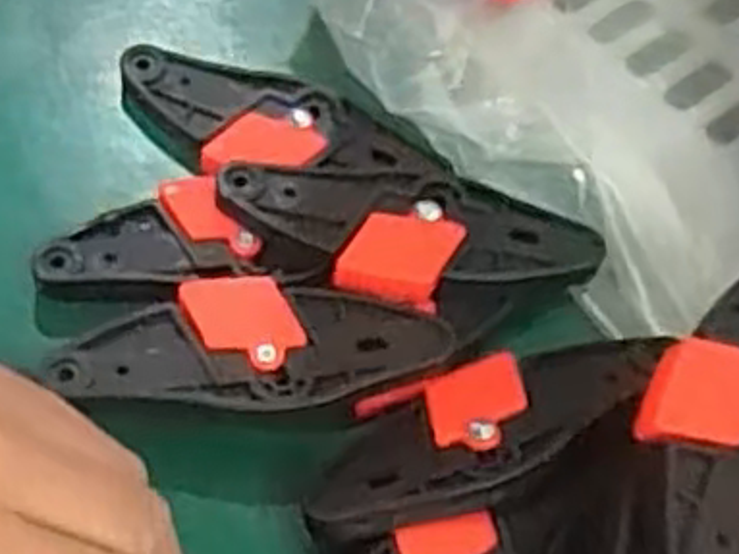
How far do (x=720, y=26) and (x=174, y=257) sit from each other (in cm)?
22.4

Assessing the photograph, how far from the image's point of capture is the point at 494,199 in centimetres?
43.0

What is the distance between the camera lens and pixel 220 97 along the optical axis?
458 mm

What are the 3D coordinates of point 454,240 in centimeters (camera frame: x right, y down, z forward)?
(2.7, -1.2, 41.8)

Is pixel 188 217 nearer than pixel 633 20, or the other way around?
pixel 188 217

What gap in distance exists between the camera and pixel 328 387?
1.273 ft

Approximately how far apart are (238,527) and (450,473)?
0.07 m

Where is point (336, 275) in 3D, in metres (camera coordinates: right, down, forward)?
(-0.011, -0.001, 0.409)

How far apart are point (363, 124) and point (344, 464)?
13.2 centimetres

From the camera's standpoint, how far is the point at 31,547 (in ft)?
0.90

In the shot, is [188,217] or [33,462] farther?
[188,217]

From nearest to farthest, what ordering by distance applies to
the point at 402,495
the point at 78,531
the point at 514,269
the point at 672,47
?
the point at 78,531 < the point at 402,495 < the point at 514,269 < the point at 672,47

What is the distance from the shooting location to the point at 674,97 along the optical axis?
46.5 centimetres

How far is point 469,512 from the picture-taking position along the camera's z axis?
0.38 m

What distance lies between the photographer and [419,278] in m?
0.41

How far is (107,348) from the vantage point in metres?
0.39

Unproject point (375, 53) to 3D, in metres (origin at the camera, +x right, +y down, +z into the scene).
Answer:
(0.002, -0.079, 0.447)

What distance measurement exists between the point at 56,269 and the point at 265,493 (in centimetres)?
10.0

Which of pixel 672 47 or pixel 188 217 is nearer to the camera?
pixel 188 217

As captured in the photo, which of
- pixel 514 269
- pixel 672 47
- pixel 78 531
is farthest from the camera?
pixel 672 47

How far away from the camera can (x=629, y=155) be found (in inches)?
17.42

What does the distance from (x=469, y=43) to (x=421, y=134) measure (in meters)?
0.04

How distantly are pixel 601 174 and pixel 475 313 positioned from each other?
0.221 ft
